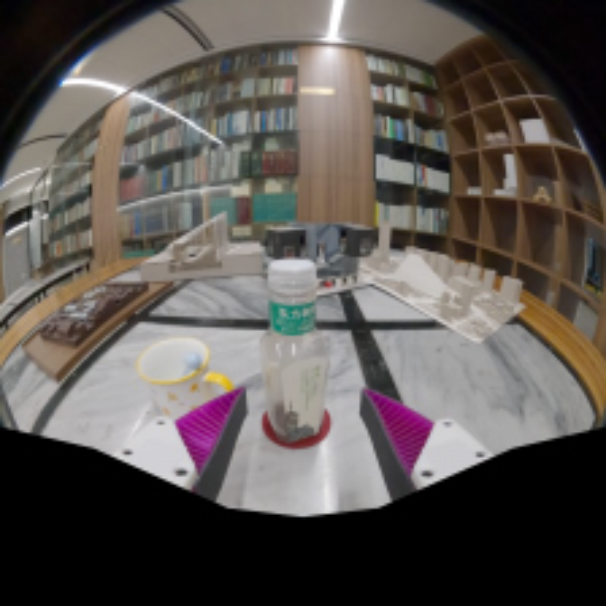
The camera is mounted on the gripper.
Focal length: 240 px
Verify: width of the small bottle > 1 inch? (Y/N)
Y
Where along the depth axis is the round red coaster, counting from the camera (inches)? Answer in a sentence.
The depth is 9.9 inches.
Estimate the distance that separates the round red coaster at (307, 442) and the small bottle at (293, 355). I need it in inches. Tell me briefly.
Roughly 5.4 inches in a straight line.
